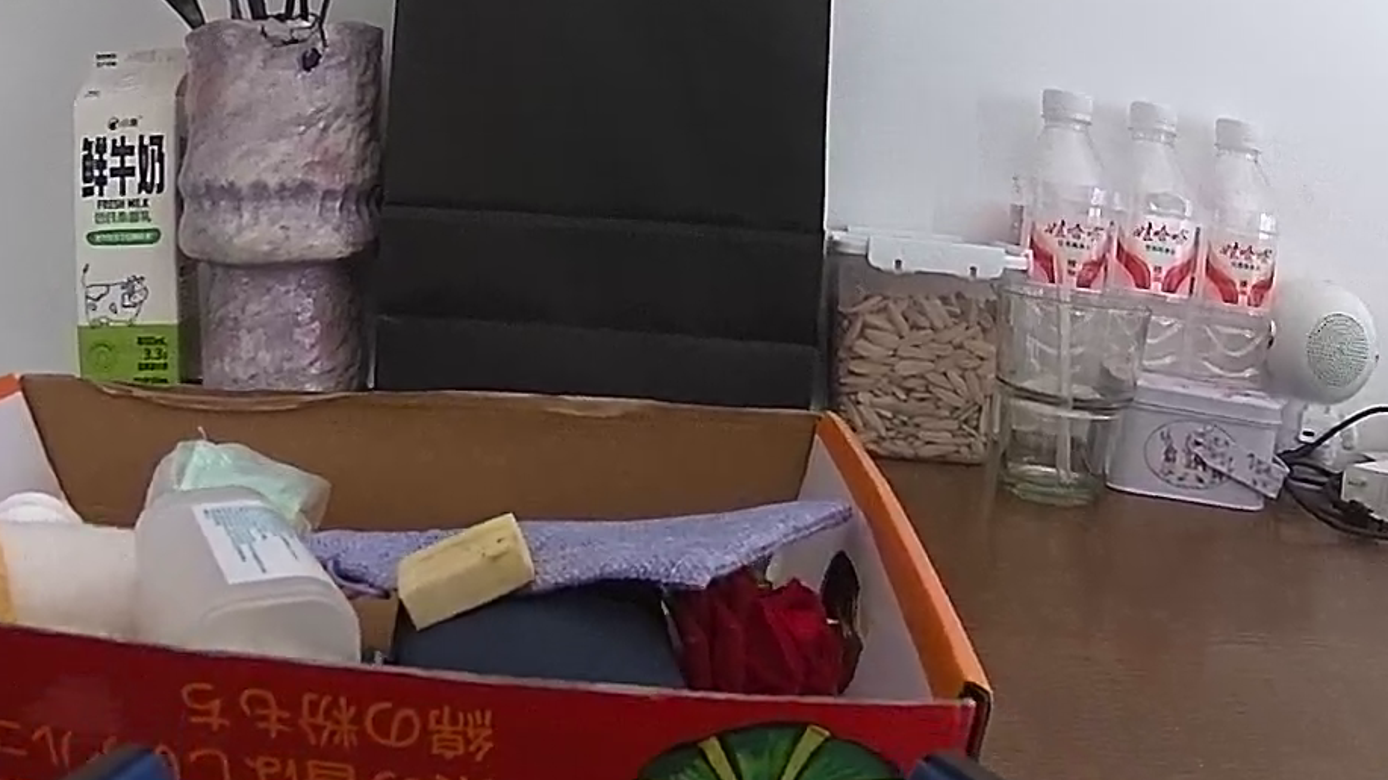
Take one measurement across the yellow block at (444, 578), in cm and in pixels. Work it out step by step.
Real size ≈ 3.4 cm
Opposite edges: (397, 598), (527, 545)
Apparent size = √((527 - 397)² + (598 - 545)²) = 140 px
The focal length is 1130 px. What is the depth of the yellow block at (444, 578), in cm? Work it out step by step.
Distance from the camera = focal length · real size / apparent size = 1130 · 3.4 / 140 = 27.4 cm
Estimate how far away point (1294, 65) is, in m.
0.616
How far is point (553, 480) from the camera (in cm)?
42.9
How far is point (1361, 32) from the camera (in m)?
0.596
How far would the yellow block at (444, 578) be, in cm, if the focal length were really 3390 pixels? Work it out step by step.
Distance from the camera = focal length · real size / apparent size = 3390 · 3.4 / 140 = 82.3 cm
